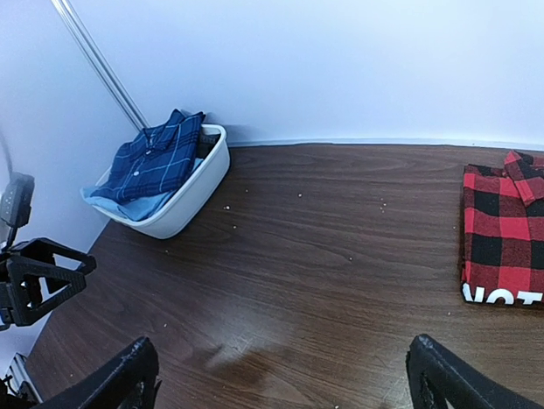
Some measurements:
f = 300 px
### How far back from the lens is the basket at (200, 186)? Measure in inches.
21.1 inches

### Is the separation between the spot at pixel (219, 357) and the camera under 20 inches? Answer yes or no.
yes

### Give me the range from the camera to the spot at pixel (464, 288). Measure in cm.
27.4 centimetres

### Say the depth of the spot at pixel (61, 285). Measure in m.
0.238 metres

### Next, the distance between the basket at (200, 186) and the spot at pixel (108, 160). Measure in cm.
38.7 centimetres

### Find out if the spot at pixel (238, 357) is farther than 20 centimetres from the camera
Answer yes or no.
yes

